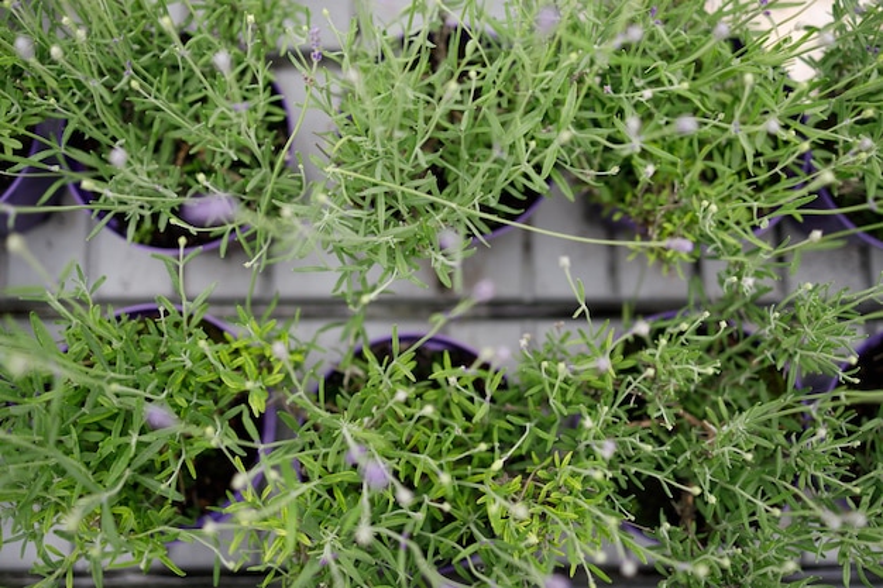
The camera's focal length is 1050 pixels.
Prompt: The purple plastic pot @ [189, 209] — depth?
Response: 65.8 centimeters, roughly.

